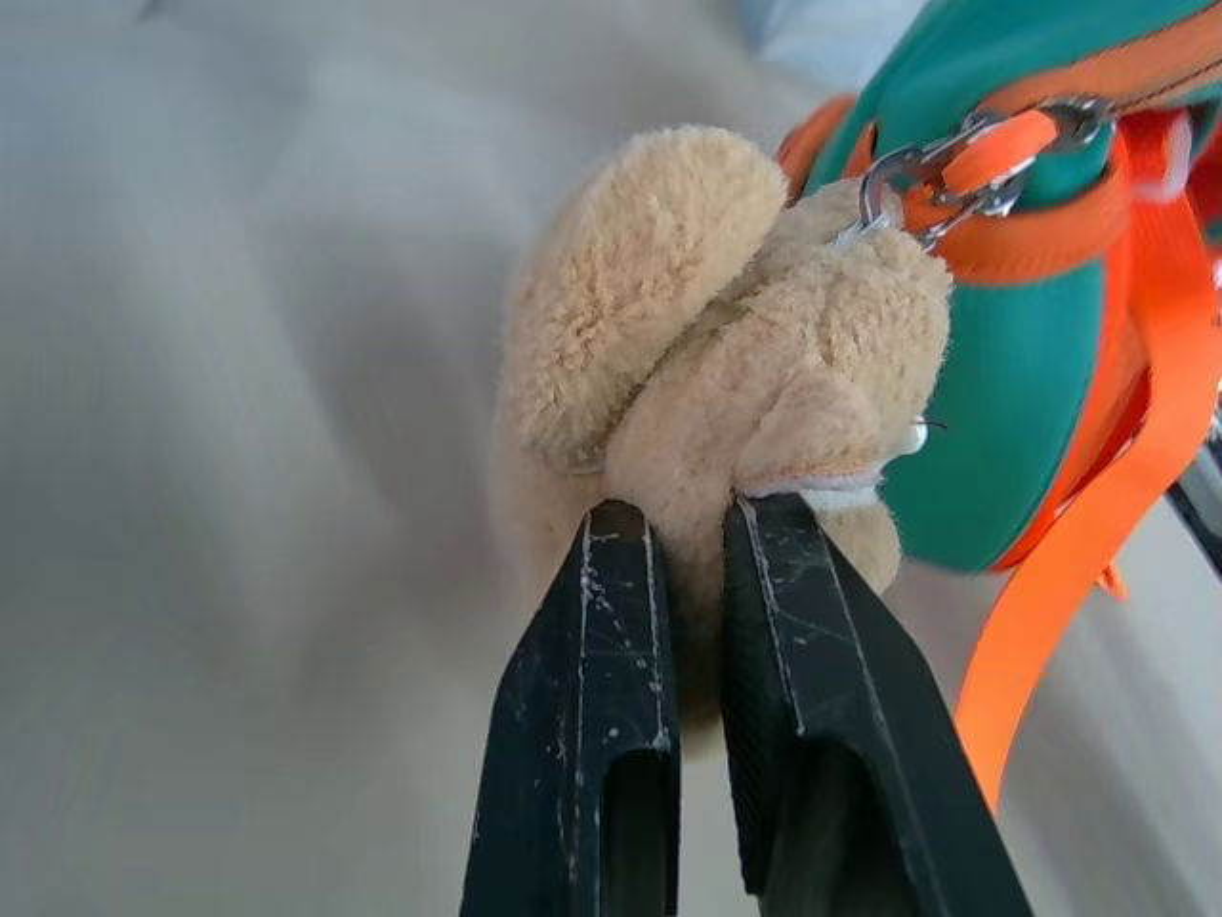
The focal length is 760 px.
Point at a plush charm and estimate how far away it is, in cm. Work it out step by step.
Pixel: (715, 344)
Opposite edges: (500, 386), (883, 469)
Size in pixels = √((883 - 500)² + (469 - 386)²) = 392 px
Actual size ≈ 4.6 cm
Distance from the camera = focal length · actual size / size in pixels = 760 · 4.6 / 392 = 8.9 cm
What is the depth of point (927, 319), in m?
0.091
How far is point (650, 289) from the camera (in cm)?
8.8
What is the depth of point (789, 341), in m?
0.087
